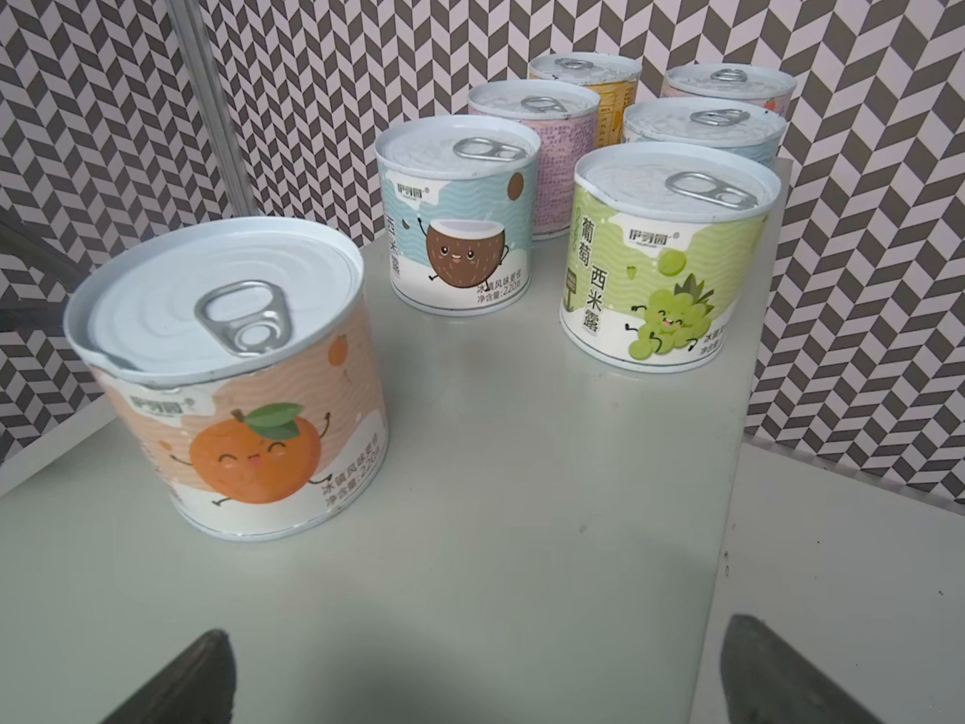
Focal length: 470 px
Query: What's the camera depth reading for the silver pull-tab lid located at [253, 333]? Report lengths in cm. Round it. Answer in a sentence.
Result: From where the picture was taken, the silver pull-tab lid located at [253, 333] is about 12 cm away.
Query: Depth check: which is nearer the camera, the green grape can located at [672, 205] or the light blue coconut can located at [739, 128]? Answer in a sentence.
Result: From the camera's viewpoint, the closer of the green grape can located at [672, 205] and the light blue coconut can located at [739, 128] is the green grape can.
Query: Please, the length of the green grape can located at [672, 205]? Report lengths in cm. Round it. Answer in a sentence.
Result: Measured end to end, the green grape can located at [672, 205] is approximately 9 cm.
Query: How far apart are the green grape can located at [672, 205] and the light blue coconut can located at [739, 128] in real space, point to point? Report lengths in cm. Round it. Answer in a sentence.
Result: Going straight from the green grape can located at [672, 205] to the light blue coconut can located at [739, 128] covers 9 cm.
